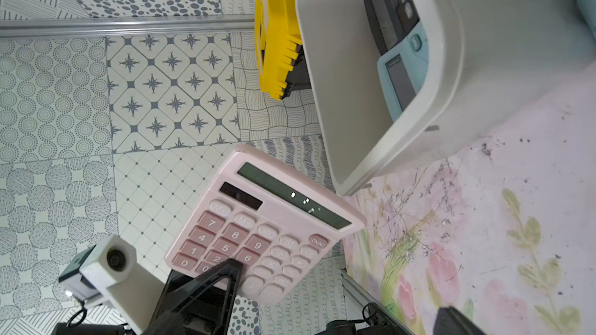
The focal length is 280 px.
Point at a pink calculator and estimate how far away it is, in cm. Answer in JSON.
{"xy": [269, 220], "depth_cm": 22.1}
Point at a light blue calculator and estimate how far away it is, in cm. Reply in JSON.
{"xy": [403, 63], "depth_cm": 30.0}
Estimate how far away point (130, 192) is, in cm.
73.9
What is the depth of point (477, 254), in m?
0.311
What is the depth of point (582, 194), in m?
0.206
